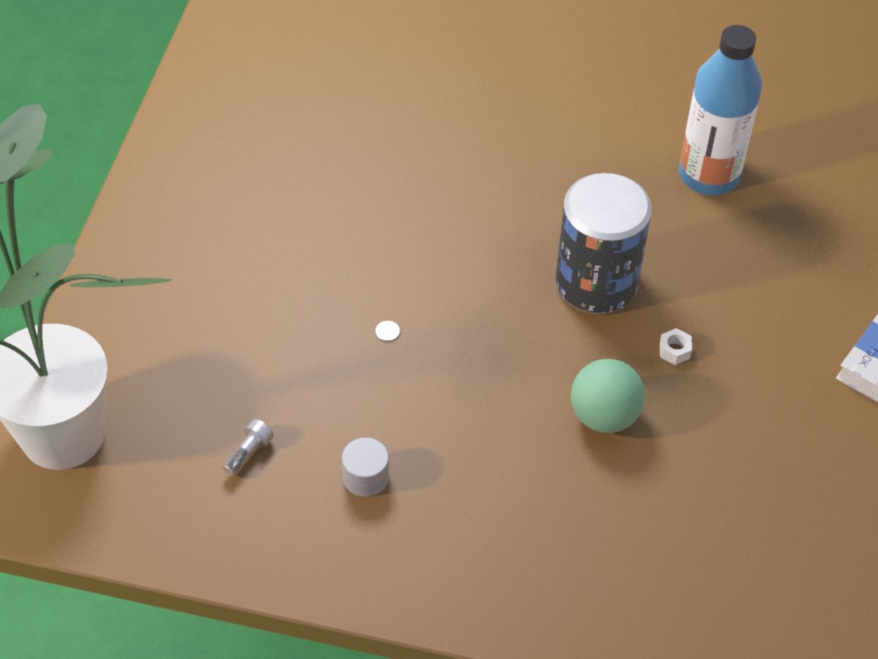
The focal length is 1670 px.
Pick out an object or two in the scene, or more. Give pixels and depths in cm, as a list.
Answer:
- coin [387, 331]: 145.4 cm
- nut [678, 340]: 144.7 cm

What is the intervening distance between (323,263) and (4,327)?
1248 mm

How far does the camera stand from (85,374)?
51.88 inches

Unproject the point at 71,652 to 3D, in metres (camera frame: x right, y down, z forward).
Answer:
(-0.504, 0.442, 2.282)

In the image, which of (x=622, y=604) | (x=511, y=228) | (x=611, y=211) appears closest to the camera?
(x=622, y=604)

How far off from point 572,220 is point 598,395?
151 millimetres

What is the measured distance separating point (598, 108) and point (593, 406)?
38.2cm

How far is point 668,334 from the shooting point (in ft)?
4.730

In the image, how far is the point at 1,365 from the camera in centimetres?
132.2

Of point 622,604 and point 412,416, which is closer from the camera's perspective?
point 622,604

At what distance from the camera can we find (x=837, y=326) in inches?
57.74

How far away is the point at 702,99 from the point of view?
147.2 centimetres

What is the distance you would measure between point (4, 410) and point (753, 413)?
2.021 ft

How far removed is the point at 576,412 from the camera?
1375mm

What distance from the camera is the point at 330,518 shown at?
134.5cm

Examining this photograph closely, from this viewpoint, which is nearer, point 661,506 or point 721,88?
point 661,506

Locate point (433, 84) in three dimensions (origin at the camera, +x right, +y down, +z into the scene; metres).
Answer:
(-0.005, -0.240, 1.635)

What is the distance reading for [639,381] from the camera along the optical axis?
1369mm
